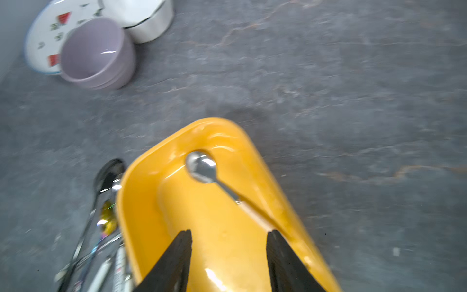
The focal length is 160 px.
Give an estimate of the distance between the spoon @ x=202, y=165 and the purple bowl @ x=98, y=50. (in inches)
Close to 11.0 inches.
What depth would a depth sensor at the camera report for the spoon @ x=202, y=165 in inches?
Its depth is about 9.1 inches.
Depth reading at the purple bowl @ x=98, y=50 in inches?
Roughly 11.6 inches.
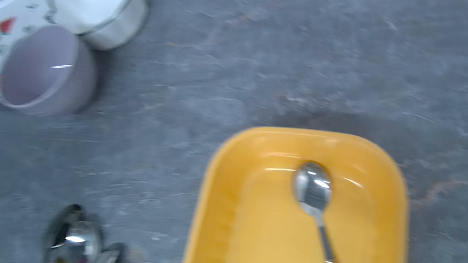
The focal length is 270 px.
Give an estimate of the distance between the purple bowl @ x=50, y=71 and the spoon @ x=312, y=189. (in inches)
Close to 15.5 inches.
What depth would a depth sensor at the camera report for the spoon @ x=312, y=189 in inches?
Its depth is about 10.4 inches.
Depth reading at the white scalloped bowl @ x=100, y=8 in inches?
Roughly 16.7 inches.
